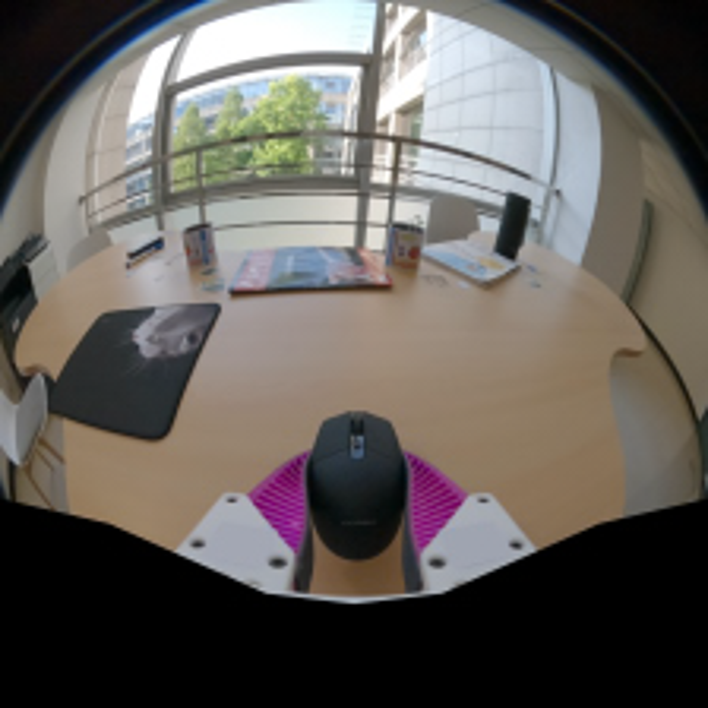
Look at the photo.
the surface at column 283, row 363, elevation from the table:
0.000 m.
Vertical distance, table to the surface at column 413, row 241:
0.063 m.
